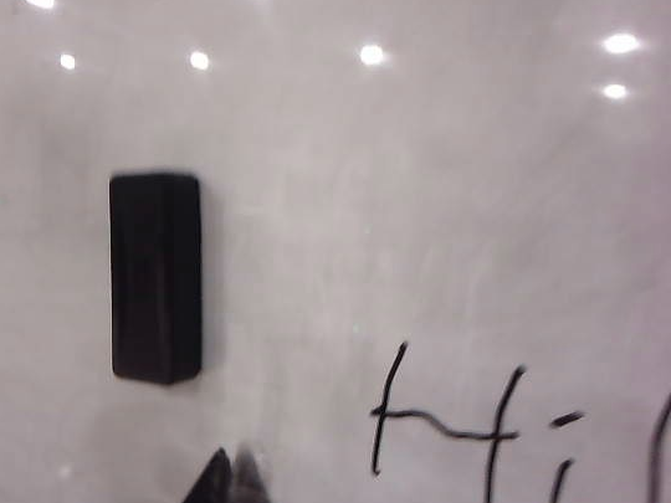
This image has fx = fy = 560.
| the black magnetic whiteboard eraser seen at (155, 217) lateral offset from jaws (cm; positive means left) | 6.6 |
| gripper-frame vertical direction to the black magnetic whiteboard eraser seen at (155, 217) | down |
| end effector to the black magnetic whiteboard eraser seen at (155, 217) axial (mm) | 215 |
